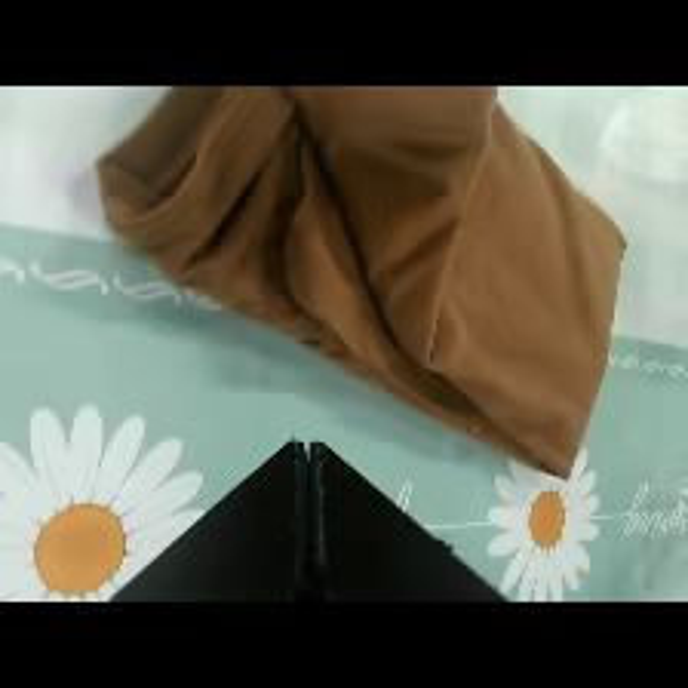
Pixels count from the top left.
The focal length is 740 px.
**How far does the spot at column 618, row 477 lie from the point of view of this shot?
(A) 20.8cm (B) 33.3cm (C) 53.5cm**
(C)

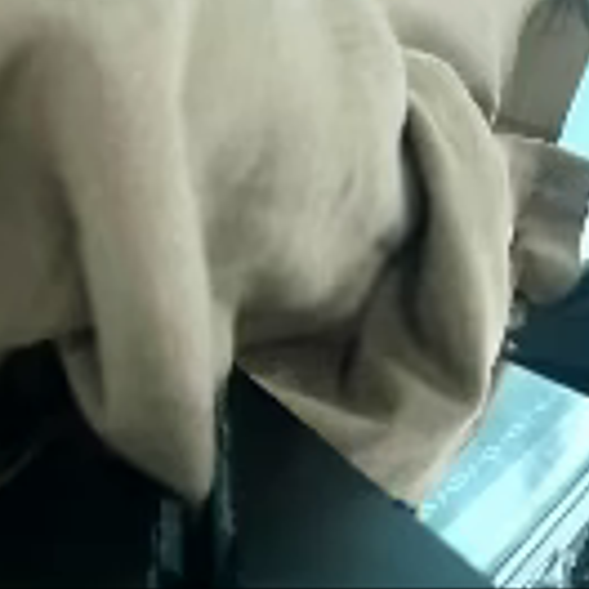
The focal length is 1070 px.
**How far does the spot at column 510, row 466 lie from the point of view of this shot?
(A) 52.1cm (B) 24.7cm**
(A)

